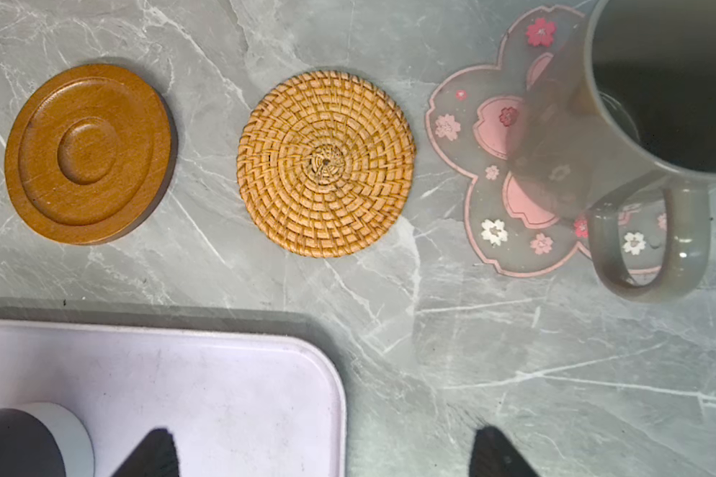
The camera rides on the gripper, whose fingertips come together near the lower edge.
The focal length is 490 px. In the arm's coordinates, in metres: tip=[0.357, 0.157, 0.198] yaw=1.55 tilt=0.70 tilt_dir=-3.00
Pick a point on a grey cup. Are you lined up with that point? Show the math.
Grey cup: at (696, 70)
Going straight down, the gripper lands at: (362, 346)
Offset right in the picture ~ 0.156 m
Offset up in the picture ~ 0.117 m
Picture right, in the arm's axes = (cos(yaw), sin(yaw)) = (cos(1.55), sin(1.55)) = (0.021, 1.000)
Picture up, in the arm's axes = (-sin(yaw), cos(yaw)) = (-1.000, 0.021)
Move = offset right * picture right + offset up * picture up = 0.156 * (0.021, 1.000) + 0.117 * (-1.000, 0.021) = (-0.114, 0.158) m
Goal = tip + move = (0.357, 0.157) + (-0.114, 0.158) = (0.243, 0.315) m
Distance to move = sqrt((-0.114)**2 + 0.158**2) = 0.195 m
Lined up (within 0.02 m)? 0.195 >= 0.02, so no
